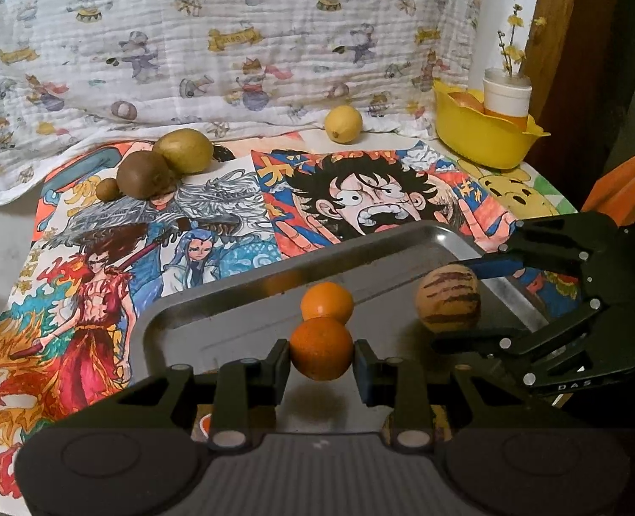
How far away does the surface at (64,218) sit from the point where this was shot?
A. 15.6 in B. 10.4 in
B
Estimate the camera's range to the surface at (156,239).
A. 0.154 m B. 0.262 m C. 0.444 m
B
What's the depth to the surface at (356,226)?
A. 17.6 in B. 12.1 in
B
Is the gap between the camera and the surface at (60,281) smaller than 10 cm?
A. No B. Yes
A
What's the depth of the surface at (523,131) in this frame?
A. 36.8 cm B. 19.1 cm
A
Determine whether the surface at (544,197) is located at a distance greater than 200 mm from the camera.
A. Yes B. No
A
